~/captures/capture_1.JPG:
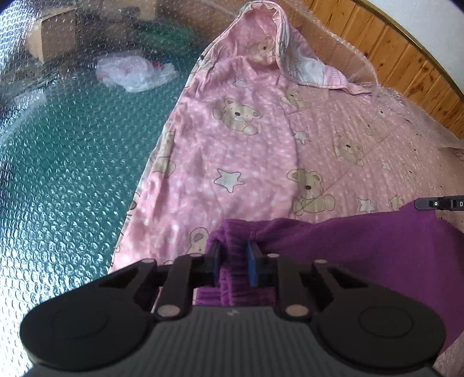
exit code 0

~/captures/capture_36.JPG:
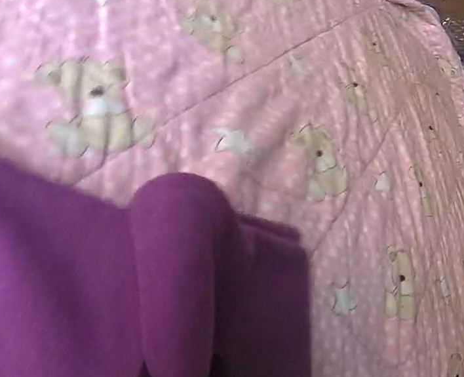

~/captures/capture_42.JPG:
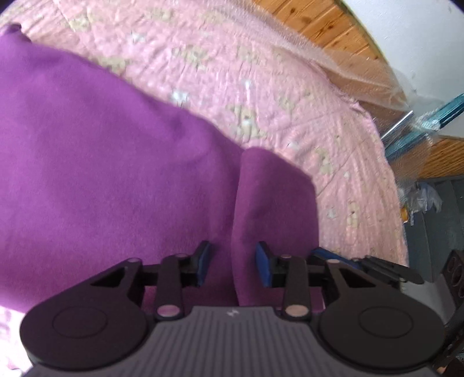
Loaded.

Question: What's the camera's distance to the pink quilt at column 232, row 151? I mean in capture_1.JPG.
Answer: Roughly 22.2 cm.

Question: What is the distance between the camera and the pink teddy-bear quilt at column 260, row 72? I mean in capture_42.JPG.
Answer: About 32.6 cm.

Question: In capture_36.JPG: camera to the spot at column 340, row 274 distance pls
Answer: The depth is 29.2 cm.

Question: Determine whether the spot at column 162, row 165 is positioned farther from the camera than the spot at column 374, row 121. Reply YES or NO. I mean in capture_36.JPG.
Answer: NO

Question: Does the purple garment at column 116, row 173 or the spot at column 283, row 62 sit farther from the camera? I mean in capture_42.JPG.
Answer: The spot at column 283, row 62 is deeper.

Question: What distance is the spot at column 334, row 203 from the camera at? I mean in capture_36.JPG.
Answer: The camera is 31.7 cm from the spot at column 334, row 203.

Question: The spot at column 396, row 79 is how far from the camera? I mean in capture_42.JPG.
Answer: That's 46.9 cm.

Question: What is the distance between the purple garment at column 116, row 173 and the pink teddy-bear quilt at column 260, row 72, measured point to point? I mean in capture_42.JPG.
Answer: Looks like 30.3 cm.

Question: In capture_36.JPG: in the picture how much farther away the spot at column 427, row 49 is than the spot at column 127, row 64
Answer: I'd say 46.5 cm.

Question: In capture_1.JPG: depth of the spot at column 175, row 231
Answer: Around 15.8 cm.

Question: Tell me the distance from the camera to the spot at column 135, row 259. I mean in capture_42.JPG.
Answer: I'd estimate 9.7 cm.

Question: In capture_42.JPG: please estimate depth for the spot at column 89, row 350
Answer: It's about 3.3 cm away.

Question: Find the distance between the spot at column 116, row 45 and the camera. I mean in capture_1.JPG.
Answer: I'd estimate 22.6 cm.

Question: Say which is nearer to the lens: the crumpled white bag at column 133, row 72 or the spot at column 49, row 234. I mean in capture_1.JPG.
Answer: The spot at column 49, row 234 sits closer.

